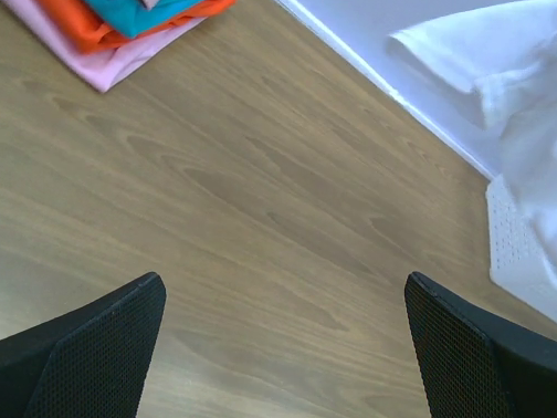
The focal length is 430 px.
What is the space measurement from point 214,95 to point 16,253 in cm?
24.9

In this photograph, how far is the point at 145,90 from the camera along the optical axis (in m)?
0.42

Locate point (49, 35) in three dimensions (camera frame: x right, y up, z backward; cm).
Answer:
(-19.0, 14.3, -37.2)

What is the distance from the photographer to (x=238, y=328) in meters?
0.38

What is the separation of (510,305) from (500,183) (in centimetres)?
20.7

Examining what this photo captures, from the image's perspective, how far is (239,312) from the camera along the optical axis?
1.281ft

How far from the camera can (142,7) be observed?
0.36 meters

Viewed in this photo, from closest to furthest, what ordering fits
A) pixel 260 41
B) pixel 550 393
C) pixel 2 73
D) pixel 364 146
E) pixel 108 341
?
pixel 550 393, pixel 108 341, pixel 2 73, pixel 260 41, pixel 364 146

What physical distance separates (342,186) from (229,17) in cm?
24.2

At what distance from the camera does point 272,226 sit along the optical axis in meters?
0.45

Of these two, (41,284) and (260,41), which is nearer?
(41,284)

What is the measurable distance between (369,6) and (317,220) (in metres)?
0.33

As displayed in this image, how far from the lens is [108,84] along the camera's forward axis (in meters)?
0.39

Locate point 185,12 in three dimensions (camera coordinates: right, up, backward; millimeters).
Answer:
(-93, 195, -442)

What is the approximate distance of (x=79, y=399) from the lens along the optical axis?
0.309ft

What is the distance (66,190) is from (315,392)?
0.925ft

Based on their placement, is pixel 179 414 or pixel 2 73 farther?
pixel 2 73

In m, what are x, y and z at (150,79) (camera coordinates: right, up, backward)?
(-0.123, 0.125, -0.430)

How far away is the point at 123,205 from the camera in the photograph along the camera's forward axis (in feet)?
1.21

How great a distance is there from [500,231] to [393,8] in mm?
376

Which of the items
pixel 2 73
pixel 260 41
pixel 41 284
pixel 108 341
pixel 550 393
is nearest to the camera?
pixel 550 393

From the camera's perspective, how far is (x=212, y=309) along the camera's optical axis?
0.38 meters
